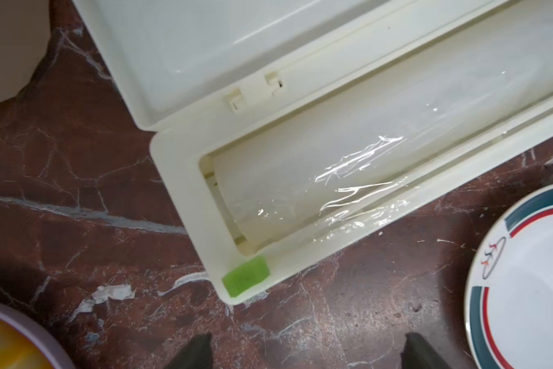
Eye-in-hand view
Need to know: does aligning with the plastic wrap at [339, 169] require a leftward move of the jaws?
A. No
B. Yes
A. No
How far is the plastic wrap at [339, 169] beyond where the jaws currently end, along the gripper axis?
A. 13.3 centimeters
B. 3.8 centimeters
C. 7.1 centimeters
C. 7.1 centimeters
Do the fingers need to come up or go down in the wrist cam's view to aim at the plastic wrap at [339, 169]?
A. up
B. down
A. up
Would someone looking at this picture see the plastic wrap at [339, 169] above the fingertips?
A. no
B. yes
B. yes
